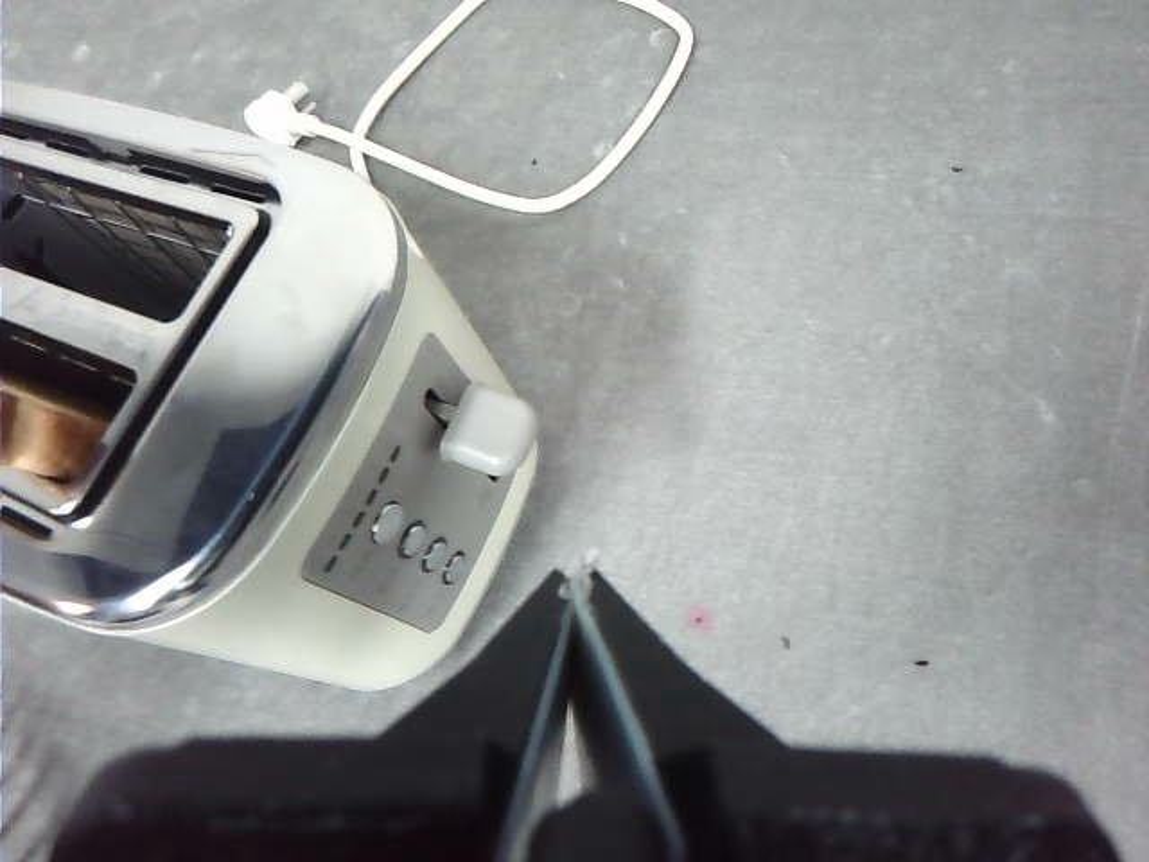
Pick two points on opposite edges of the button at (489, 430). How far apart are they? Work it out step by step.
True size ≈ 3.7 cm
Edge pixels: (427, 407), (531, 447)
Size in pixels = √((531 - 427)² + (447 - 407)²) = 111 px
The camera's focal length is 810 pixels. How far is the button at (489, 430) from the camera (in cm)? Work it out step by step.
Depth = focal length × true size / size in pixels = 810 × 3.7 / 111 = 27.0 cm
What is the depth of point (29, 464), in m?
0.219
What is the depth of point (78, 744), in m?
0.389
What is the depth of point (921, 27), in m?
0.454
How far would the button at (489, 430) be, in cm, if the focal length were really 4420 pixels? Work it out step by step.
Depth = focal length × true size / size in pixels = 4420 × 3.7 / 111 = 147.3 cm
